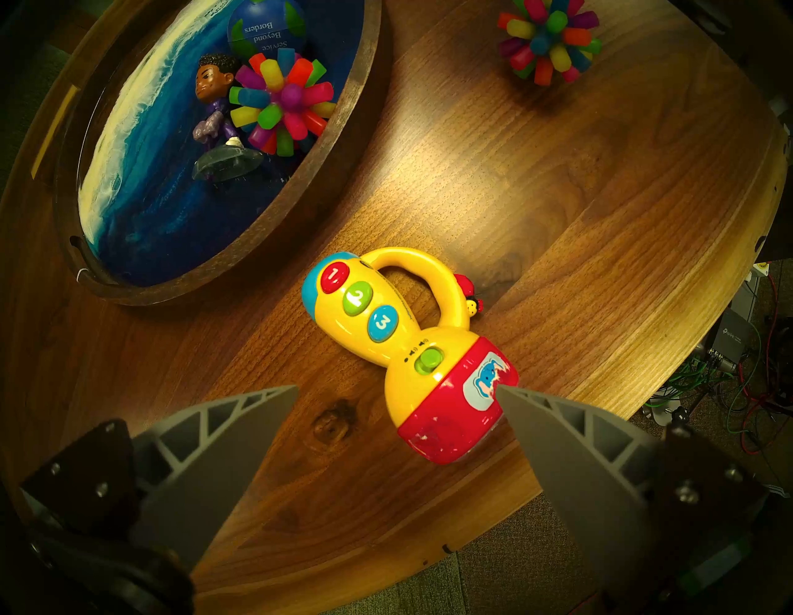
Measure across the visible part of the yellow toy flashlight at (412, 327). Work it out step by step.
Real size ≈ 12.8 cm
Opposite edges: (359, 257), (489, 430)
Apparent size = √((489 − 359)² + (430 − 257)²) = 216 px
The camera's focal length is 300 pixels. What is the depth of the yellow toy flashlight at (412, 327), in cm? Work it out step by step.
Distance = focal length × real size / apparent size = 300 × 12.8 / 216 = 17.8 cm
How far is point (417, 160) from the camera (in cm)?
22.5
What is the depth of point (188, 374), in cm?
26.7
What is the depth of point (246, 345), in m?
0.25
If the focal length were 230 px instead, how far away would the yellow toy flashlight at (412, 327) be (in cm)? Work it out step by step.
Distance = focal length × real size / apparent size = 230 × 12.8 / 216 = 13.6 cm
